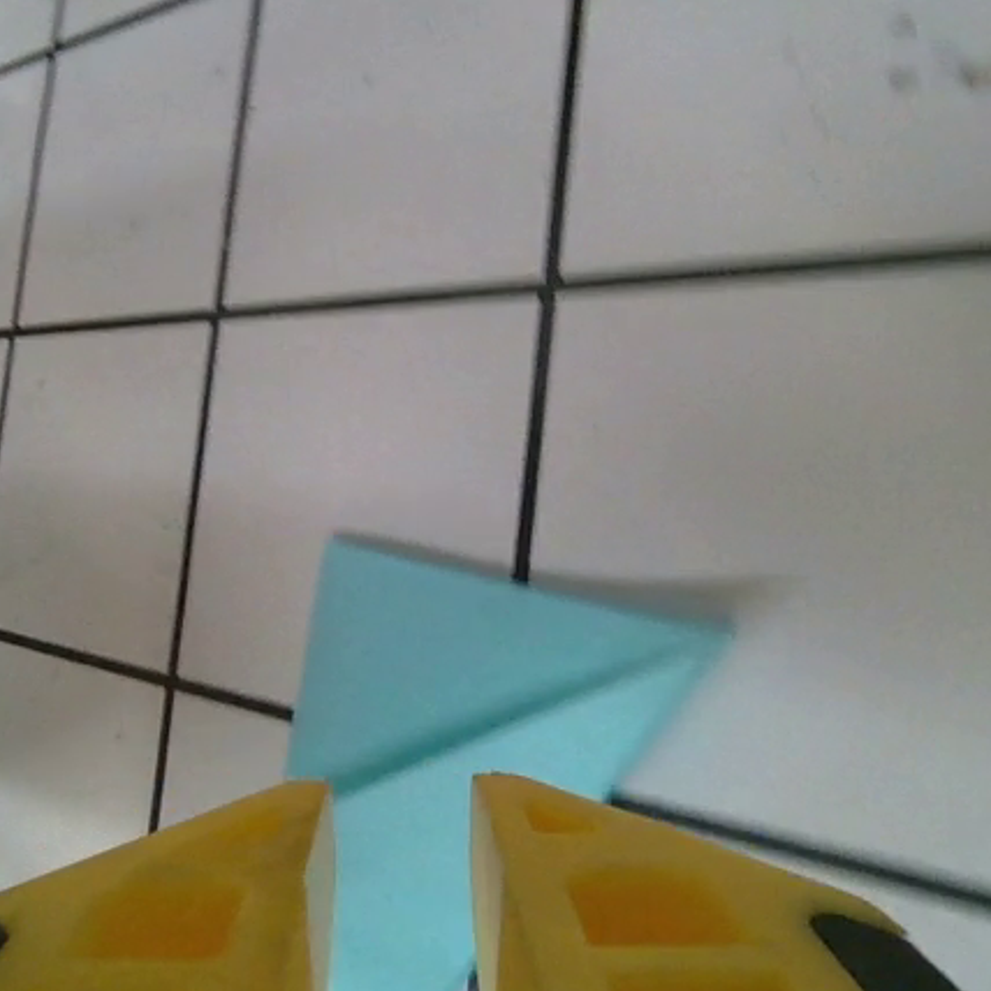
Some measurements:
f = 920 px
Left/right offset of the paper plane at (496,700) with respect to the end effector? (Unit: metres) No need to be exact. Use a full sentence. To be in line with the paper plane at (496,700), the fingertips should slide 0.02 m right.
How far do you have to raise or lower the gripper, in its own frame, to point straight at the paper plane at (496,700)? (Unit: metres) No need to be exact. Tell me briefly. You'd move 0.05 m down.
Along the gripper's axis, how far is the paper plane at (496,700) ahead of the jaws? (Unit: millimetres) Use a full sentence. The approach depth from the fingertips to the paper plane at (496,700) is about 80 mm.
